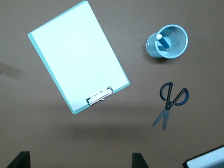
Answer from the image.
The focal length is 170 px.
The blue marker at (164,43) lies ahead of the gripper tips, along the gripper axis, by 34.9cm.
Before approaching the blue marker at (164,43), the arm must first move 21.5cm to the right and 16.4cm up.
